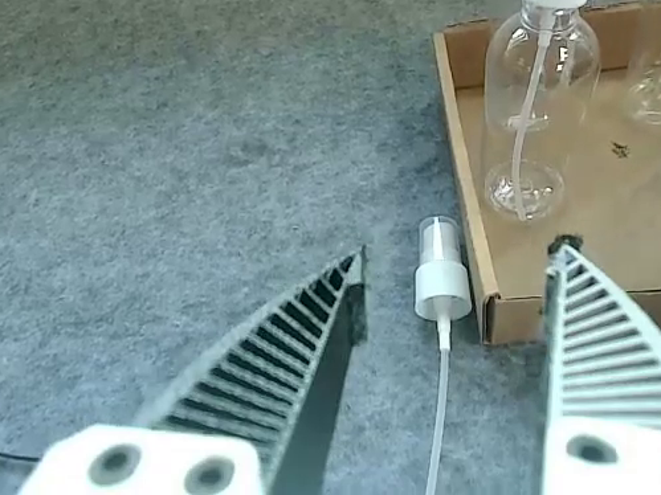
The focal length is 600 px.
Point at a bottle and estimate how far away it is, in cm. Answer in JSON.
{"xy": [543, 57], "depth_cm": 21.3}
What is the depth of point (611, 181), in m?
0.281
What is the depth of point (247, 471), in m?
0.073
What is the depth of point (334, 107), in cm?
33.5
